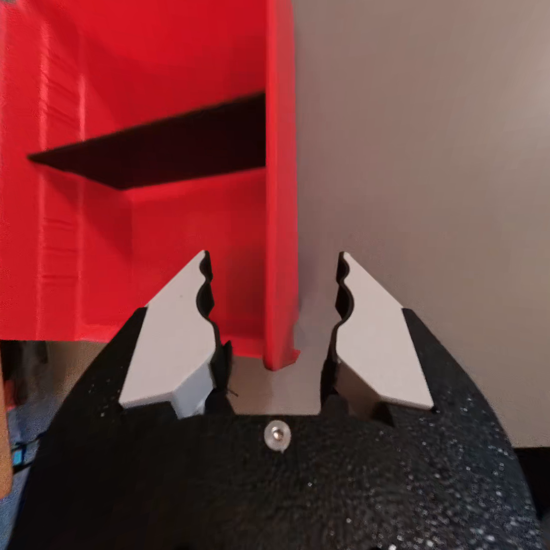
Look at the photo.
1. What's the z-distance of the surface at <66, 516> from the camera?
The depth is 4.2 cm.
2. Checking: how far is the surface at <318, 78> from my camera right now?
Looks like 19.6 cm.
3. what depth is the surface at <100, 105> at
Somewhere near 21.8 cm.
4. Guess how far the surface at <235, 166> is from the lens.
Looks like 19.9 cm.
5. Is the surface at <265, 474> further back in the scene than the surface at <288, 373>? (yes/no)
No
6. What's the distance to the surface at <361, 82> from the camera position?
18.4 cm or so.
7. The surface at <66, 516> is how far from the surface at <265, 474>?
Roughly 3.6 cm.
